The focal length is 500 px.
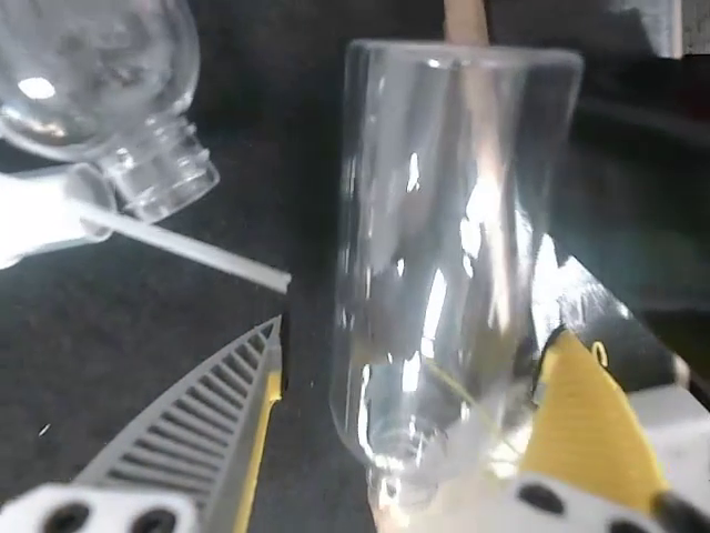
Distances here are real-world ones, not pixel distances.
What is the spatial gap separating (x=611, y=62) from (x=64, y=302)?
157 mm

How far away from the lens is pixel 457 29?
4.52 inches

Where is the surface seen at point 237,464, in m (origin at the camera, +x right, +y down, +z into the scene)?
(-0.018, 0.036, 0.090)

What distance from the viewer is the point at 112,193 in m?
0.126

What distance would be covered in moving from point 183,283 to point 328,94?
2.58 inches

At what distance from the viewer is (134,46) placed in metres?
0.095

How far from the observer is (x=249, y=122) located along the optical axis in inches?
4.93

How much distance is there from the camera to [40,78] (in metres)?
0.089

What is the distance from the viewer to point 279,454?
162 millimetres

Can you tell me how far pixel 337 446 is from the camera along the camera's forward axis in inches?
6.28

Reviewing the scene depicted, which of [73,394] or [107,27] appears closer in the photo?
[107,27]

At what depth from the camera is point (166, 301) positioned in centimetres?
14.5

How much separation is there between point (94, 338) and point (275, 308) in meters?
0.056

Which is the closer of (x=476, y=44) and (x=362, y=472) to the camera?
(x=476, y=44)

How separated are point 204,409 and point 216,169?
0.202 ft

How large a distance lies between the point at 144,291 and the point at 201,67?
64 millimetres

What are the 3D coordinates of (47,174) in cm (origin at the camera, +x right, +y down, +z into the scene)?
(-6.7, -1.9, 11.6)

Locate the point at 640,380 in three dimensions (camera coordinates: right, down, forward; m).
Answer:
(0.089, 0.036, 0.152)

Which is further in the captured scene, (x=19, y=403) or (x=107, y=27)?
(x=19, y=403)

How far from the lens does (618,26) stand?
11.3 centimetres

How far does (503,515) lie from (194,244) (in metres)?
0.100
